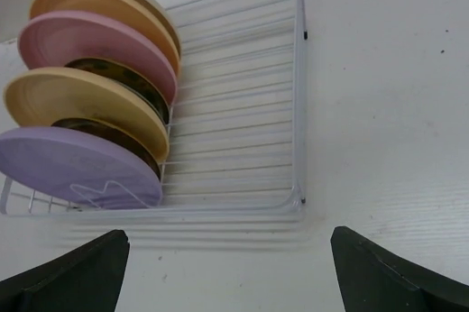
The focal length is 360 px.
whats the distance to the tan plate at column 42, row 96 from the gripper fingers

Approximately 38.1 cm

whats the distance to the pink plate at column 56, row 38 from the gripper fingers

Approximately 41.6 cm

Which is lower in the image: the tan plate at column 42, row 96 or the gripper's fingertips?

The gripper's fingertips

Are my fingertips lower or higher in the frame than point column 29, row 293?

Higher

